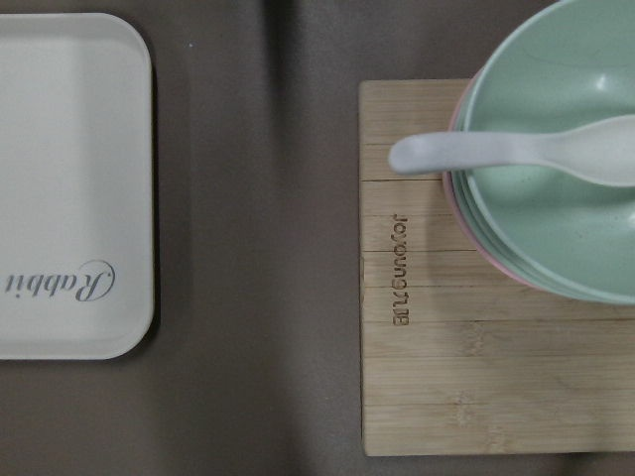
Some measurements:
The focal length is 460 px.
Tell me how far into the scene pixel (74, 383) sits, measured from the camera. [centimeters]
30.4
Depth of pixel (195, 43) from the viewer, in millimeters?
300
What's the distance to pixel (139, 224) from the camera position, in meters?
0.302
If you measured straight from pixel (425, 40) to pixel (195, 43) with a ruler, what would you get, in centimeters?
14.9
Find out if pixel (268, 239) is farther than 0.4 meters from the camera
Nope.
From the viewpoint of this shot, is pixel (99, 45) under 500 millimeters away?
Yep.
